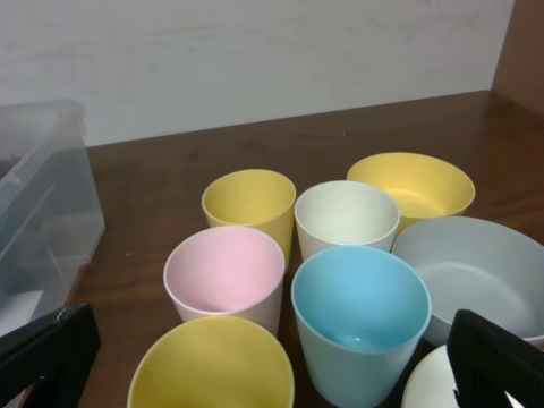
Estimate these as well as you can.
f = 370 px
Q1. To end up at the yellow bowl @ (249,198), should the blue cup @ (359,295) be nudged left or right?
A1. Left.

Q2. Is the pink cup @ (227,264) to the left or right of the blue cup @ (359,295) in the image?
A2. Left.

Q3. Answer up or down. In the frame, which way is the pink cup @ (227,264) from the yellow bowl @ (249,198)?
A3. Down.

